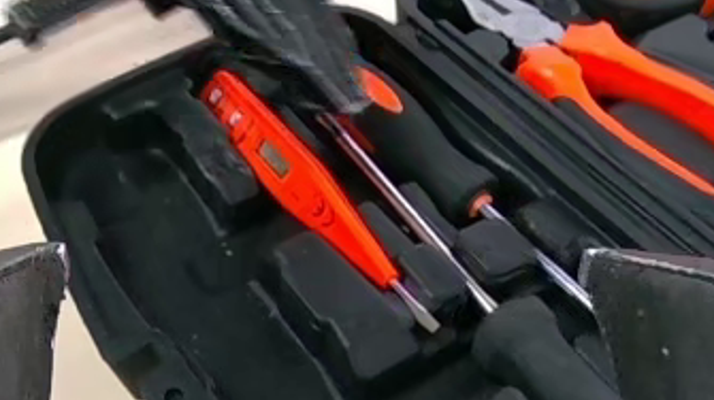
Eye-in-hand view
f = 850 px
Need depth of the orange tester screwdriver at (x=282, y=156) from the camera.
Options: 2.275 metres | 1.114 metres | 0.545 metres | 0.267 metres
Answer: 0.267 metres
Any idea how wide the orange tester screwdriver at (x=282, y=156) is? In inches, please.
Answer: 0.6 inches.
